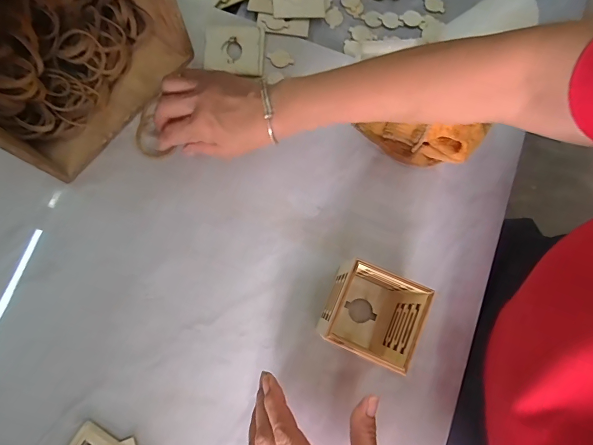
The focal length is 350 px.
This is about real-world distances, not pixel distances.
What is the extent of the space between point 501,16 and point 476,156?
0.488ft

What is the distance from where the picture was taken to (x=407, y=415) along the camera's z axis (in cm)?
32.4

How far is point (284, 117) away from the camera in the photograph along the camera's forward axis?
31.0 cm

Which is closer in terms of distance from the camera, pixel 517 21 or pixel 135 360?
pixel 135 360

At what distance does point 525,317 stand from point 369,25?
1.186 feet

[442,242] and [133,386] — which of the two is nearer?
[133,386]

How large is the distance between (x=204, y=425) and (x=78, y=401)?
0.384 feet

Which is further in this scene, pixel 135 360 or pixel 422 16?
pixel 422 16

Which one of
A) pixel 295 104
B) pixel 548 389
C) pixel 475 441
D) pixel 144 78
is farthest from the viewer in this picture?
pixel 144 78

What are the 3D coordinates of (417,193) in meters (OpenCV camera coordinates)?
(0.129, -0.031, 0.372)

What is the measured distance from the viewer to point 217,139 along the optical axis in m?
0.312

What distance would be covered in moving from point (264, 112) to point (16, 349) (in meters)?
0.309

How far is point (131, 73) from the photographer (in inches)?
14.89

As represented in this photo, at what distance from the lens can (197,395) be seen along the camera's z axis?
32.5 centimetres

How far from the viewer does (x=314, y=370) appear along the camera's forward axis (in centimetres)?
33.4

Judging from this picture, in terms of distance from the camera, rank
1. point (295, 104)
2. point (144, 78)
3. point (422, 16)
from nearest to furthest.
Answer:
1. point (295, 104)
2. point (144, 78)
3. point (422, 16)

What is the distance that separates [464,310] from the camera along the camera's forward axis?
349 millimetres

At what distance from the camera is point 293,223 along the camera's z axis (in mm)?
363

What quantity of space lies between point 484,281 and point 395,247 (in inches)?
3.74

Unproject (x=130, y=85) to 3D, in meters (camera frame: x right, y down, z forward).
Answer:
(-0.180, -0.148, 0.379)

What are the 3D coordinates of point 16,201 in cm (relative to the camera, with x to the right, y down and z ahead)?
(-29.4, -2.2, 36.7)

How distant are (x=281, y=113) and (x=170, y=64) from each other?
0.559ft

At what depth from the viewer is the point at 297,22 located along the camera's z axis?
1.369ft
